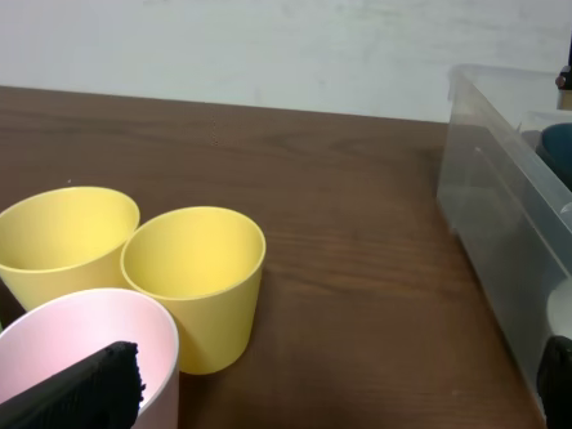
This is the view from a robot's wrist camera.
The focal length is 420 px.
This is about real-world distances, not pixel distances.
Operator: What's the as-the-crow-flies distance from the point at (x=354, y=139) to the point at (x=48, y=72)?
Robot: 428 mm
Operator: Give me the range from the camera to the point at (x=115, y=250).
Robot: 238 mm
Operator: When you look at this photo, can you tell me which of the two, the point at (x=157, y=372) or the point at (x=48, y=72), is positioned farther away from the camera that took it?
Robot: the point at (x=48, y=72)
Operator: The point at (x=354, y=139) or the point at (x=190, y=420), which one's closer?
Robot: the point at (x=190, y=420)
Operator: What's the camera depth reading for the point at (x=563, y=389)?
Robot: 70 mm
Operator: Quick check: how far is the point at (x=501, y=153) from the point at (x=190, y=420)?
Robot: 262 mm
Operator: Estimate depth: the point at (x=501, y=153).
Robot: 275 mm
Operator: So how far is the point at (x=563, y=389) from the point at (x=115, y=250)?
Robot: 220 mm
